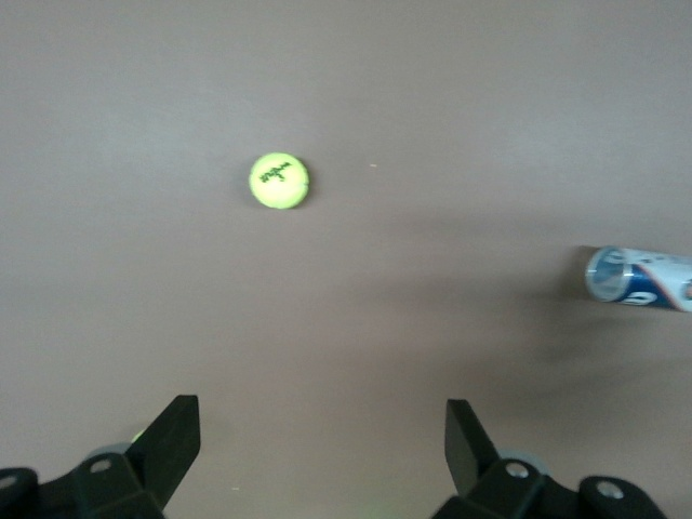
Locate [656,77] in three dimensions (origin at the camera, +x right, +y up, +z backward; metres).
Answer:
(0.403, 0.245, -0.545)

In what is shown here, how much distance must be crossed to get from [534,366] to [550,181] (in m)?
0.270

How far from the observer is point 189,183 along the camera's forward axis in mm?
549

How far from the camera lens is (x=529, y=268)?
1.940ft

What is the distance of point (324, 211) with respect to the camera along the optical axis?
1.849ft

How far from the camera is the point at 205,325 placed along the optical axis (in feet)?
1.932

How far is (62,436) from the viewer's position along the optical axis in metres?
0.615

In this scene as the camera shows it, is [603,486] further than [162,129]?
No

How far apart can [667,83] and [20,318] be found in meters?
0.930

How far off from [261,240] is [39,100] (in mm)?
324

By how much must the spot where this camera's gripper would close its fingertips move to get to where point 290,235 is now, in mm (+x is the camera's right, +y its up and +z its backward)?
(-70, 101, -404)

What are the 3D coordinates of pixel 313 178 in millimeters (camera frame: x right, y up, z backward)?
(-48, 113, -555)

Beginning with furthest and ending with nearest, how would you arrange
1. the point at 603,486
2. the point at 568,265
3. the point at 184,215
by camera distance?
1. the point at 568,265
2. the point at 184,215
3. the point at 603,486

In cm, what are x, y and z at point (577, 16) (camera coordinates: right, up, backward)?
(29.0, 31.4, -52.6)

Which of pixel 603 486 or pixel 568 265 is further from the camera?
pixel 568 265

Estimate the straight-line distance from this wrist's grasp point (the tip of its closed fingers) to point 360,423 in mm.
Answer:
498

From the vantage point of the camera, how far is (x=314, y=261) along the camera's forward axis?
22.70 inches

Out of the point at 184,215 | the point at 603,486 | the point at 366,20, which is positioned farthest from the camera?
the point at 184,215

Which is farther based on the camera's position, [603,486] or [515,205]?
[515,205]

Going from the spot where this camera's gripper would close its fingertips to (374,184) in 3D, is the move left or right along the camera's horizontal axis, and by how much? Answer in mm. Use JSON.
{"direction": "right", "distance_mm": 44}

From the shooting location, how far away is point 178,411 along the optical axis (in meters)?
0.138

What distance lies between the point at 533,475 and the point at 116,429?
26.51 inches

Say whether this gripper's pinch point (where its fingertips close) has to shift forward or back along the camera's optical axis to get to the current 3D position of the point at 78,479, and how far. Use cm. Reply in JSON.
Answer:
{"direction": "back", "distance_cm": 6.3}

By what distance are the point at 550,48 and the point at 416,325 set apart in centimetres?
40.6

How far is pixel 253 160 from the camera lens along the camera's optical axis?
0.547m

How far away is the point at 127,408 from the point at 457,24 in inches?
27.39

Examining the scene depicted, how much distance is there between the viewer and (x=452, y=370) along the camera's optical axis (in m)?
0.618
